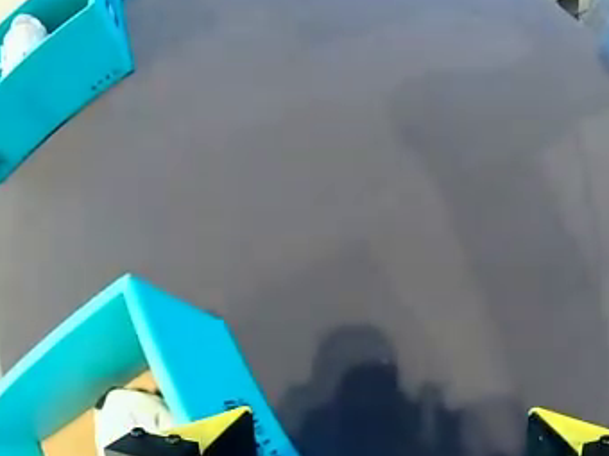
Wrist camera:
Give me the depth of point (90, 208). No need to be exact. Tell me briefly.
Point (90, 208) has a depth from the camera of 0.41 m.

Please report the distance between the lens and point (151, 376). No need to be exact. Tell me briefly.
Point (151, 376) has a depth from the camera of 0.31 m.

Identify the one closer to the camera: point (128, 90) or point (215, 331). Tell me briefly.
Between point (128, 90) and point (215, 331), the one more in the foreground is point (215, 331).

What's the distance from my viewpoint to point (210, 15)? No need to be exact. Tell me briefly.
The estimated depth of point (210, 15) from the camera is 0.53 m.

Quick one: depth of point (276, 231)? No need to be exact. Tell me briefly.
Point (276, 231) is at a depth of 0.35 m.

From where this photo was taken, how far away is point (547, 18)? No need to be exact. Tell me briefly.
The distance between the lens and point (547, 18) is 0.43 m.

